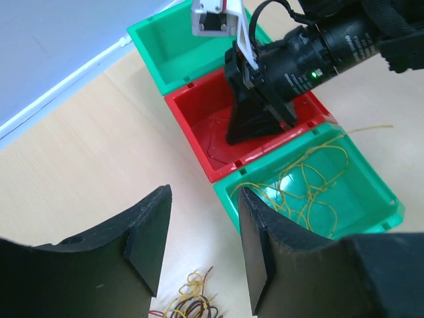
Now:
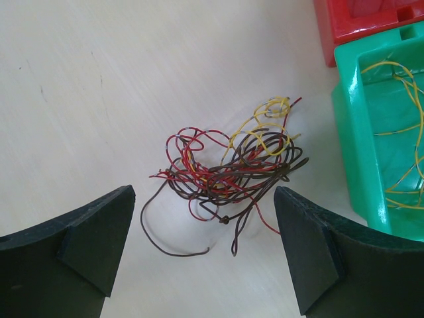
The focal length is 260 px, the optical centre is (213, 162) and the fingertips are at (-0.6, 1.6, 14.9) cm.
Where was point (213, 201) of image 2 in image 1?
out of view
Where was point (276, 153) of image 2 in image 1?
[199, 317]
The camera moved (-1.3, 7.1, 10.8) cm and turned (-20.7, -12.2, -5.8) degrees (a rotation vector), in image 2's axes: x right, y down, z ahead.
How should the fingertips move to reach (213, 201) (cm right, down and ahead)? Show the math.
Same point in image 1: out of view, so can't triangulate
Depth by eye ≈ 22.9 cm
Right of the camera = (x - centre x) * depth / focal length = (213 - 213) * 22.9 / 260 = 0.0 cm
Down from the camera = (y - centre y) * depth / focal length = (201 - 162) * 22.9 / 260 = 3.4 cm
From the fingertips = (right, down, depth) - fingertips = (0.0, 3.4, 22.9) - (-0.6, 1.6, 14.9) = (0.6, 1.8, 8.0) cm
Would the fingertips close on that exact spot? no
